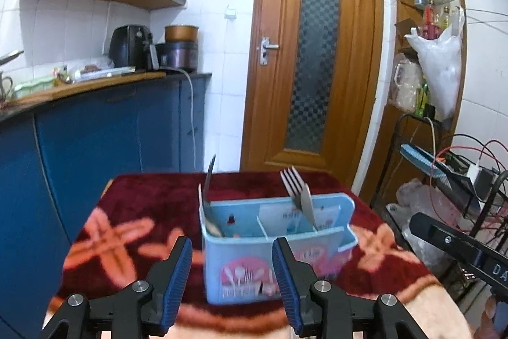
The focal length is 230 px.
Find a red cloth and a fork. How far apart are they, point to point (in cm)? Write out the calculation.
Red cloth: pixel (111, 253), depth ≈ 28.2 cm
Fork: pixel (295, 185), depth ≈ 26.4 cm
Difference in the image plane ≈ 26.8 cm
Depth difference = 28.2 - 26.4 = 1.8 cm
Total distance = √(difference in the image plane² + depth difference²) = √(26.8² + 1.8²) = 26.9 cm
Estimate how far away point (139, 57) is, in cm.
95.8
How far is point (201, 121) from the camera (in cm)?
156.5
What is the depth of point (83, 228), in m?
0.311
